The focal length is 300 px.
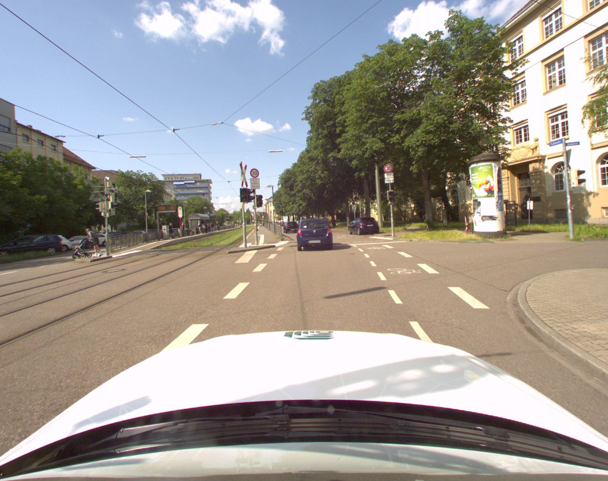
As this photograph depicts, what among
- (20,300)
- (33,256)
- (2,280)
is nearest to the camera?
(20,300)

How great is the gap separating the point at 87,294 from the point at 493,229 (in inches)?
657

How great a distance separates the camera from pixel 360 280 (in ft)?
24.3

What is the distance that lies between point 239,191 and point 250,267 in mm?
9528

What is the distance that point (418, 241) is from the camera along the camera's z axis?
1640 centimetres

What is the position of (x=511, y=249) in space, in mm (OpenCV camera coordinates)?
(7909, 318, 11508)

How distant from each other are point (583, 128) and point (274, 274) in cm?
2631

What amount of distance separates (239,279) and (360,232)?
57.6 feet

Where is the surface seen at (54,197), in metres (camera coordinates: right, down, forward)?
(-23.73, -4.03, 28.39)

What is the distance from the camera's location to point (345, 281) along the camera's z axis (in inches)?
291

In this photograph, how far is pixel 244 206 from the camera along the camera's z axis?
52.1 ft

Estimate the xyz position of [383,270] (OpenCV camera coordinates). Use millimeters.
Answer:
(2287, 826, 8738)

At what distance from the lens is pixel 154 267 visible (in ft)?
36.7

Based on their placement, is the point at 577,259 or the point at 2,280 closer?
the point at 577,259

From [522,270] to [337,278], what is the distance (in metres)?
4.83

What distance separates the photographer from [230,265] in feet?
35.2

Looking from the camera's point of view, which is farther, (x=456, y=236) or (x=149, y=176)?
(x=149, y=176)

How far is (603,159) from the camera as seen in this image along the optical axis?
24.6 m

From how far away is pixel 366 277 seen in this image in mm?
7708

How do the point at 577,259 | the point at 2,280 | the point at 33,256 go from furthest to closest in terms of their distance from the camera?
the point at 33,256 → the point at 2,280 → the point at 577,259

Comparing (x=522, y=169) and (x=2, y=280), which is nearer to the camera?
(x=2, y=280)

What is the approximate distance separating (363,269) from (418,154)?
11440mm

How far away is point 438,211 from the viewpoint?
51.2m
